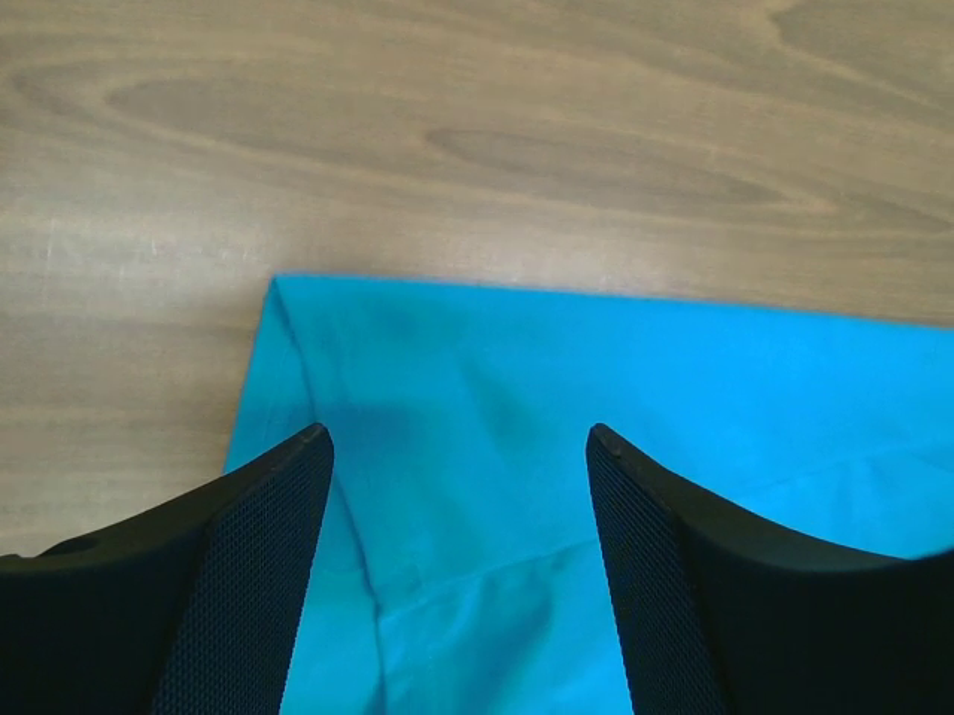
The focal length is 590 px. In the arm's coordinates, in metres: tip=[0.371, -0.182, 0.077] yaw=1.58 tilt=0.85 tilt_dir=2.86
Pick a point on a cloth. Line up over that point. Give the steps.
Cloth: pixel (458, 596)
Where the gripper would land: (410, 406)
Error right in the picture ≈ 0.016 m
Error up in the picture ≈ -0.071 m
Picture right, in the arm's axes = (cos(yaw), sin(yaw)) = (cos(1.58), sin(1.58)) = (-0.009, 1.000)
Picture up, in the arm's axes = (-sin(yaw), cos(yaw)) = (-1.000, -0.009)
Move = error right × picture right + error up × picture up = 0.016 × (-0.009, 1.000) + (-0.071) × (-1.000, -0.009) = (0.071, 0.017) m
New position = tip + move = (0.371, -0.182) + (0.071, 0.017) = (0.442, -0.165) m
Distance to move = √(0.071² + 0.017²) = 0.073 m
Lined up before moving (within 0.02 m)? 0.073 ≥ 0.02, so no
